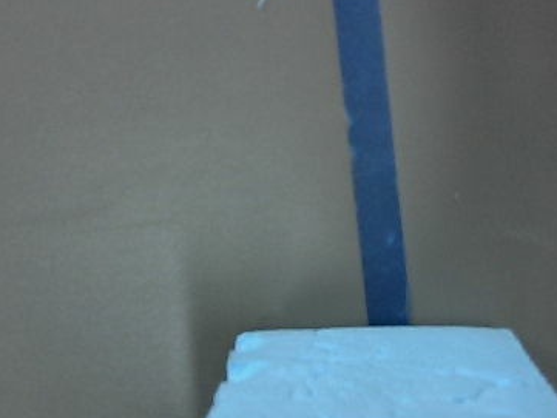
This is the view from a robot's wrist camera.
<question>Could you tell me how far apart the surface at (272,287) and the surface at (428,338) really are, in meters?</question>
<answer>0.038 meters</answer>
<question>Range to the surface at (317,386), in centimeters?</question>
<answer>13.0 centimeters</answer>
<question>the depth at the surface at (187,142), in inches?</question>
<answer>6.5 inches</answer>
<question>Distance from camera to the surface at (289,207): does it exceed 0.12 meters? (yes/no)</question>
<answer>yes</answer>
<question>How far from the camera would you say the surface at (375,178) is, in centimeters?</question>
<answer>16.2 centimeters</answer>
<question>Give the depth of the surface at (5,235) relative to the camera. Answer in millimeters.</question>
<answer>170 millimeters</answer>
